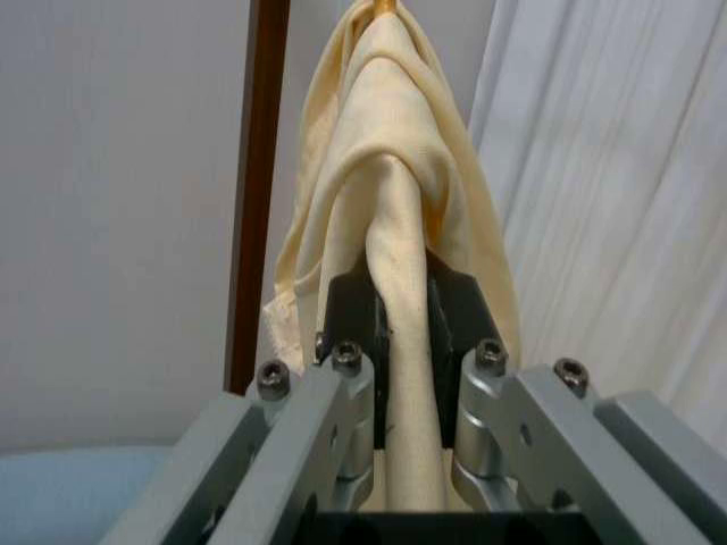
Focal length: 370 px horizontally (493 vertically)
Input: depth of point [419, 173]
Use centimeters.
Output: Around 12.7 centimeters.
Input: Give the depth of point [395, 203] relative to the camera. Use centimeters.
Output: Around 12.3 centimeters.
